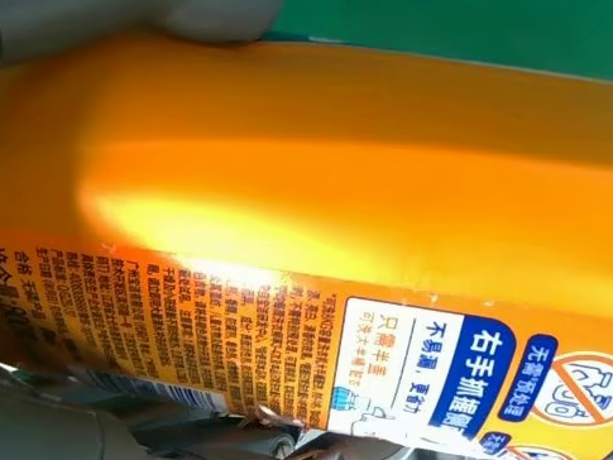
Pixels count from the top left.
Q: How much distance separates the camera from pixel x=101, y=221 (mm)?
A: 81 mm, roughly.
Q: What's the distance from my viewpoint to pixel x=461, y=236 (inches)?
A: Estimated at 3.1 in.
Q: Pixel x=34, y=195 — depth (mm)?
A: 83 mm.
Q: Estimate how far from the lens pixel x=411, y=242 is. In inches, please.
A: Looks like 3.1 in.
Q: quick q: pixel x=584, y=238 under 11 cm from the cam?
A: yes
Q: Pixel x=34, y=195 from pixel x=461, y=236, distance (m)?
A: Roughly 0.062 m in a straight line.
